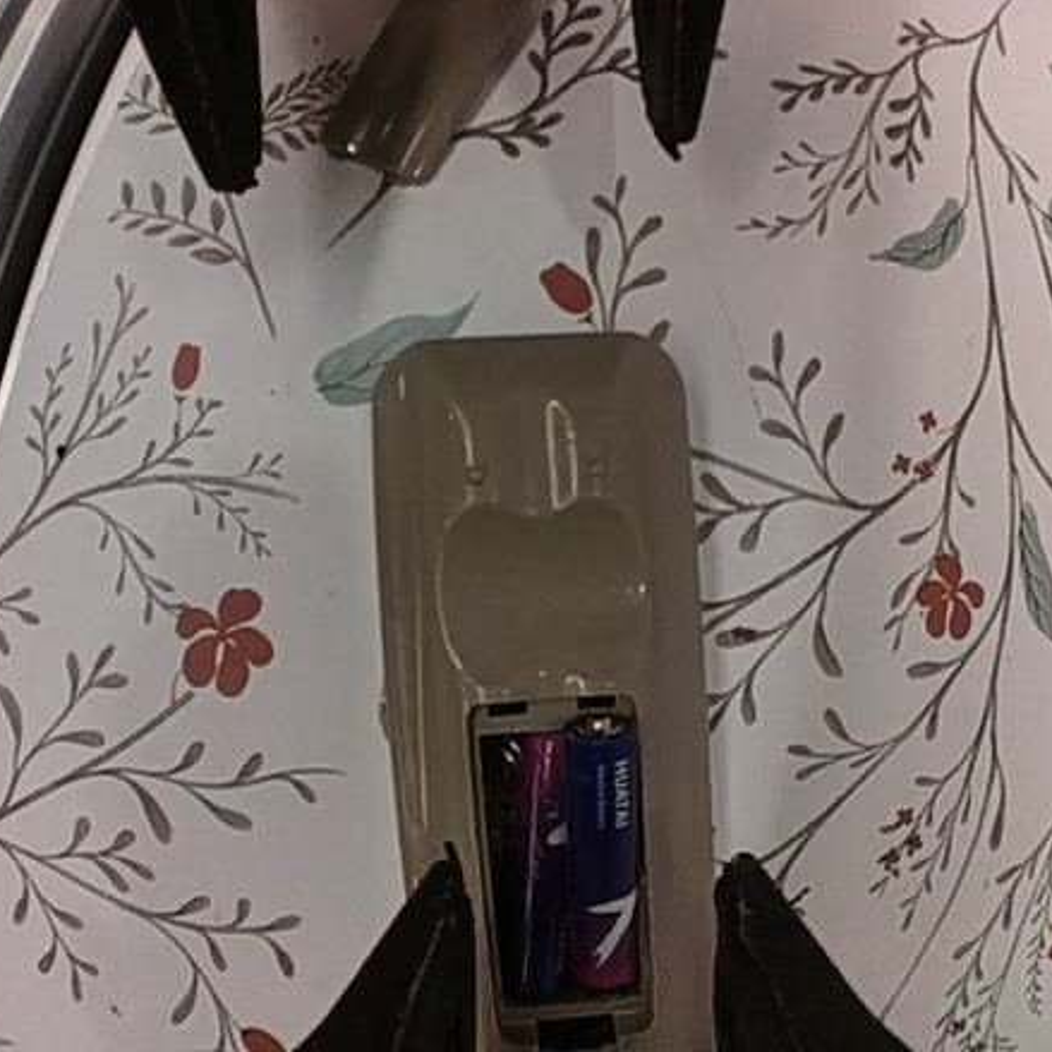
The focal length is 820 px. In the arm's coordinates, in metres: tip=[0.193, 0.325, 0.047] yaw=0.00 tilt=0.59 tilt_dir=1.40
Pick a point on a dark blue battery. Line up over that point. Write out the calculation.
Dark blue battery: at (602, 739)
Going straight down, the gripper lands at: (581, 858)
Error right in the picture ≈ 0.003 m
Error up in the picture ≈ 0.017 m
Picture right, in the arm's axes = (cos(yaw), sin(yaw)) = (cos(0.00), sin(0.00)) = (1.000, 0.000)
Picture up, in the arm's axes = (-sin(yaw), cos(yaw)) = (0.000, 1.000)
Move = error right * picture right + error up * picture up = 0.003 * (1.000, 0.000) + 0.017 * (0.000, 1.000) = (0.003, 0.017) m
Target = tip + move = (0.193, 0.325) + (0.003, 0.017) = (0.196, 0.342) m
Length of the move = sqrt(0.003^2 + 0.017^2) = 0.017 m
Already lined up (within 0.02 m)? 0.017 < 0.02, so yes
